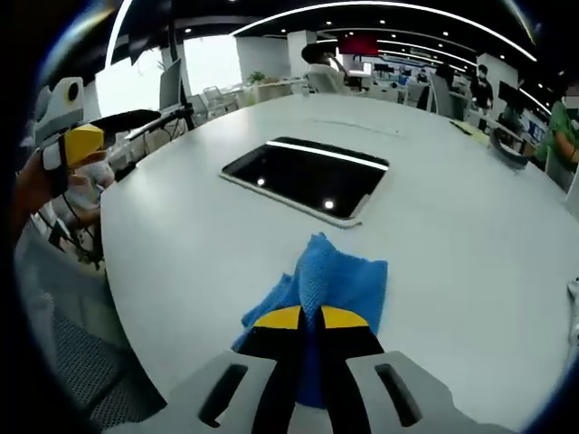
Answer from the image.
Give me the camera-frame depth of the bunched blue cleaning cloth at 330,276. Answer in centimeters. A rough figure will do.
About 12cm.
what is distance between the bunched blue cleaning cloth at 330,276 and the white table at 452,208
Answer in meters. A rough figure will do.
About 0.20m.
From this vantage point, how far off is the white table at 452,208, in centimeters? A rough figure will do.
About 19cm.
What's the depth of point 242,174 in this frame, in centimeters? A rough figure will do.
About 27cm.
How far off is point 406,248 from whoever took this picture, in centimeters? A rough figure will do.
About 16cm.
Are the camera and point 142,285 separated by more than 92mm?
Yes.
